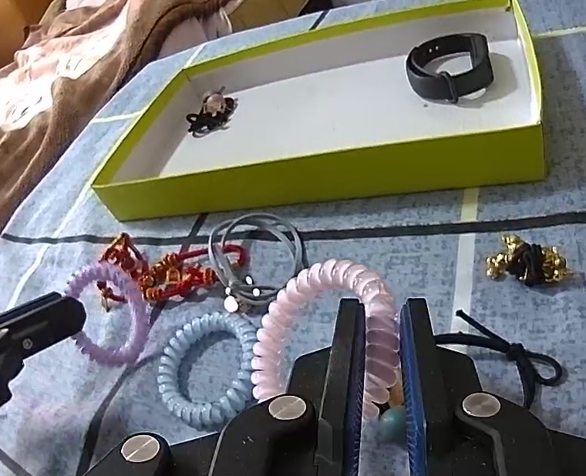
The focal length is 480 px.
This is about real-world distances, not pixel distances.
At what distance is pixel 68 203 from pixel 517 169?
13.58 inches

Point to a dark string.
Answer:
(505,347)

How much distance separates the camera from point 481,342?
155 millimetres

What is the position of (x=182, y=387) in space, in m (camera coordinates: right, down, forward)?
(-0.051, 0.066, 0.202)

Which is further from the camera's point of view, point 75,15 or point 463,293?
point 75,15

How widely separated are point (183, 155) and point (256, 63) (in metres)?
0.095

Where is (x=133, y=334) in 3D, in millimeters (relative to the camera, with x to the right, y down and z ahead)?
(-79, 48, 221)

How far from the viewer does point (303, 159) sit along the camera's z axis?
8.70 inches

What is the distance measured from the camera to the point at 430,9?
283 mm

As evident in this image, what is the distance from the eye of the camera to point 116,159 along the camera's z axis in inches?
12.56

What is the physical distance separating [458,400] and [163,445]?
5.0 centimetres

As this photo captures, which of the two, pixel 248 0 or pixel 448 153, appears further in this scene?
pixel 248 0

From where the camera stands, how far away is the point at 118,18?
126.9cm

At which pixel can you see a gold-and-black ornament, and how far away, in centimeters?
(527, 264), 15.8 centimeters

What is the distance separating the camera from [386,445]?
0.148m

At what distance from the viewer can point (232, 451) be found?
6.8 centimetres

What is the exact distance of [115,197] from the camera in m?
0.294

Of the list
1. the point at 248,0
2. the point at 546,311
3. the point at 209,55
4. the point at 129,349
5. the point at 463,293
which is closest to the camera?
the point at 546,311

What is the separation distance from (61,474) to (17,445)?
0.047 meters

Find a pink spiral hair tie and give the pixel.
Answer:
(303, 294)
